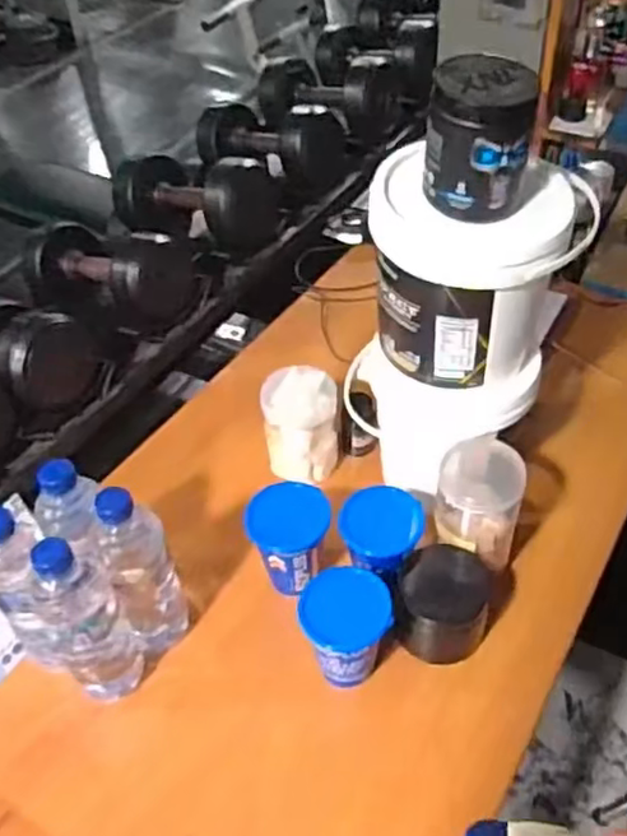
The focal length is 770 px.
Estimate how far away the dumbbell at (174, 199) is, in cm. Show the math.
Opposite edges: (112, 201), (280, 208)
Actual size ≈ 28.1 cm
Size in the image = sqrt((280 - 112)^2 + (208 - 201)^2) = 168 px
Depth = focal length * actual size / size in the image = 770 * 28.1 / 168 = 128.8 cm
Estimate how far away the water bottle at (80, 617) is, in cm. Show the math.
Opposite edges: (40, 540), (125, 695)
Actual size ≈ 16.9 cm
Size in the image = sqrt((125 - 40)^2 + (695 - 540)^2) = 177 px
Depth = focal length * actual size / size in the image = 770 * 16.9 / 177 = 73.5 cm
